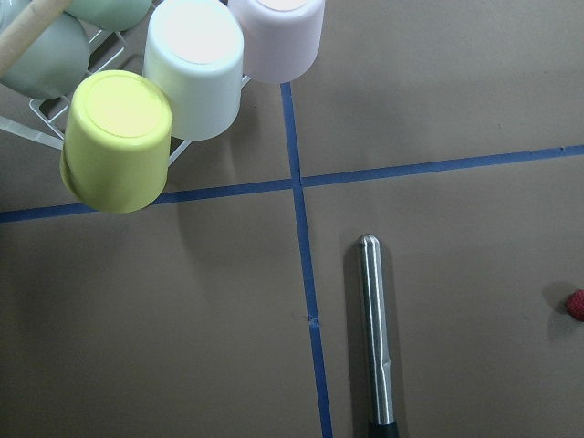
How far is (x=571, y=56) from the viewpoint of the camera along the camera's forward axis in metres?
0.420

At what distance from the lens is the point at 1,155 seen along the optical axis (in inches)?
15.63

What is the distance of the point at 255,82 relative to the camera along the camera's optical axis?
408 millimetres

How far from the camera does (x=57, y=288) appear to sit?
397mm

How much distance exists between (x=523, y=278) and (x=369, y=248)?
159mm

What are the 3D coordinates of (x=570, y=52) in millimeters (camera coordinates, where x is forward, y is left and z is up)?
(420, -277, 168)

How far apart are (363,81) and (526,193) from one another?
194 mm

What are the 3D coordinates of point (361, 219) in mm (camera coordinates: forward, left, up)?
(409, -67, 2)

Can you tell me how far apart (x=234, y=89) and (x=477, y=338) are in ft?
1.057

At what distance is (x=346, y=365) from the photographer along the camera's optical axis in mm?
406

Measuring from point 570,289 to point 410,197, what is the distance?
183 mm

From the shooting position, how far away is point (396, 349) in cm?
40.8

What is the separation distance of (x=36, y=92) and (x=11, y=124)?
36 mm

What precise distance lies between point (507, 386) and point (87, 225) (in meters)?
0.432

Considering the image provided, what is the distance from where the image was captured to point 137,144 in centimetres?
25.4

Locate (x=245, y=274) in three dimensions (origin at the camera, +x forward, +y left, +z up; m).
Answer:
(0.404, 0.045, -0.050)

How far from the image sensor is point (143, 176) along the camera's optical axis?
0.283m

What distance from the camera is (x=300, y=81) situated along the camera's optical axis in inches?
16.12
